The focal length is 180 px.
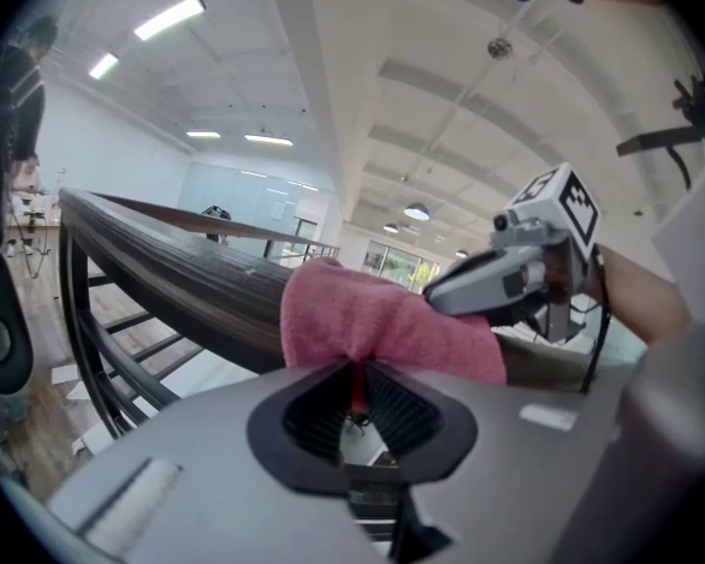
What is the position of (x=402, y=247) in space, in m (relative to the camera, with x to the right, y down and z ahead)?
(1.871, -1.297, 6.600)

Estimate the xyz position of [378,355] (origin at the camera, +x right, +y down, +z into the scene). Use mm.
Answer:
(16, 47, 113)

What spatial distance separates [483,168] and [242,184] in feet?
19.363

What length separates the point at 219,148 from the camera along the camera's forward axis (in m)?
3.879

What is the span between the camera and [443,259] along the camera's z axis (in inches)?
257.30

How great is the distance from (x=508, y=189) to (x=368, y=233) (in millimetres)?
4705

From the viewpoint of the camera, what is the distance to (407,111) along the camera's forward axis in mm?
2273

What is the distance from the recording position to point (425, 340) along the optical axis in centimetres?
11.6

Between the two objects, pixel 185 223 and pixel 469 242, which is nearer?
pixel 185 223

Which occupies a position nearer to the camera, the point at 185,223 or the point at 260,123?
the point at 185,223

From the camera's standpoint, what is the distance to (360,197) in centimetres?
626.9

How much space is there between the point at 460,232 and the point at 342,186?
529.7cm

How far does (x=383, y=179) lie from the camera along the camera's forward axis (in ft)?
15.400

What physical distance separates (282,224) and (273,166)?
1695 mm

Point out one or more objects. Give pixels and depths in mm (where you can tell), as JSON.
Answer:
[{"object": "handrail", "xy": [171, 271]}, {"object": "cloth", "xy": [374, 326], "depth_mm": 112}]

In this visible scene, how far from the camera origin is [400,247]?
21.675 feet

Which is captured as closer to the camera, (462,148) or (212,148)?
(462,148)

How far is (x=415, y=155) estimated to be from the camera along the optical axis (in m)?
3.369
